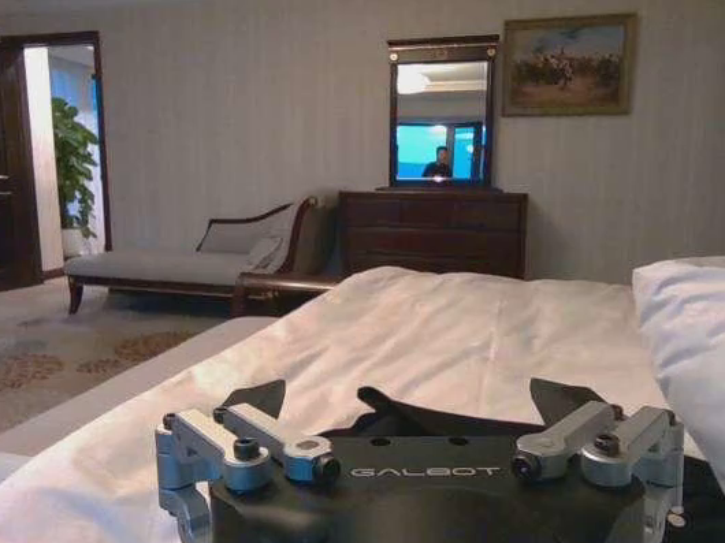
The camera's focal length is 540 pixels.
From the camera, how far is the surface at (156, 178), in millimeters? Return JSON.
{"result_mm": 4236}
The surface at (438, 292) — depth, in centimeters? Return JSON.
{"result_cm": 150.0}
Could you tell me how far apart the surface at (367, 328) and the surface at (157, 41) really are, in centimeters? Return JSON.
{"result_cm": 379.0}
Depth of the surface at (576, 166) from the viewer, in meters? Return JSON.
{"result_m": 3.468}
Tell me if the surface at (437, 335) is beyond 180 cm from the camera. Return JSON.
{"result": false}
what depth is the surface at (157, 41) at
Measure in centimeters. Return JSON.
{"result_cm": 407.2}
